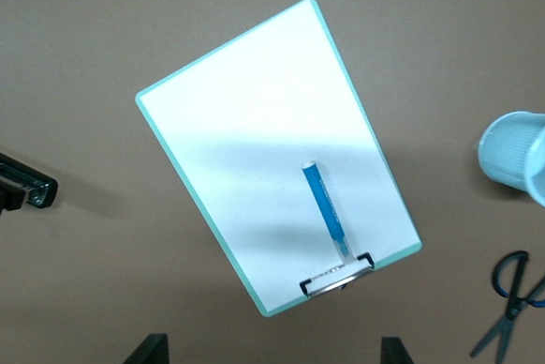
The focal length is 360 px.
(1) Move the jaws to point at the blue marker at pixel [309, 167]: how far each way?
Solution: 2.2 cm right / 8.2 cm up
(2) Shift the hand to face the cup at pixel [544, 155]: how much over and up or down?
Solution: 28.7 cm right / 9.7 cm up
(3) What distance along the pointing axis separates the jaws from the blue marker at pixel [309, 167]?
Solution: 25.2 cm
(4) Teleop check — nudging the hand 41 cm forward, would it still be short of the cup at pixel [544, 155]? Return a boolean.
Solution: false
